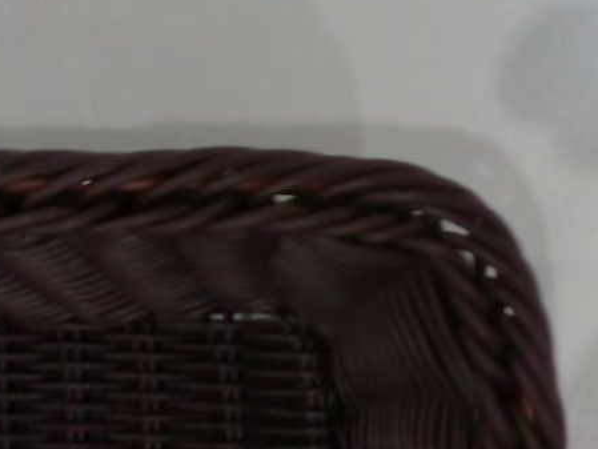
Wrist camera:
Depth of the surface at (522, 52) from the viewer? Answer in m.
approximately 0.259 m
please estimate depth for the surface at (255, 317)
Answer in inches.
approximately 10.1 in
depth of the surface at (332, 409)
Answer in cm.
approximately 25.4 cm
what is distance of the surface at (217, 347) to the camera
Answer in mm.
approximately 255 mm
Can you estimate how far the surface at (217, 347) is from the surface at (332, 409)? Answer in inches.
approximately 1.6 in
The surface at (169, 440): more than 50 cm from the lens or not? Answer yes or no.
no
